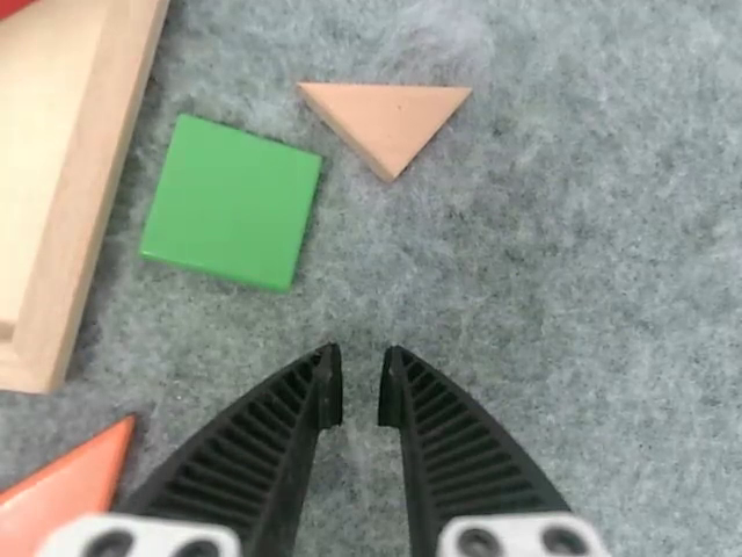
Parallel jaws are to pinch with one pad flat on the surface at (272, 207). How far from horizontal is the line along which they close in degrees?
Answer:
roughly 89 deg
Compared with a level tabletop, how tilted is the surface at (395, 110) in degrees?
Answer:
roughly 0 deg
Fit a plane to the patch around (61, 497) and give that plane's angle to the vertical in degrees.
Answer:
roughly 88 deg
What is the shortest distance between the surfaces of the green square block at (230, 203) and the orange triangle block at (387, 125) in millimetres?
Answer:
roughly 9 millimeters
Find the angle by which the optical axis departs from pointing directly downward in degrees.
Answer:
roughly 14 deg
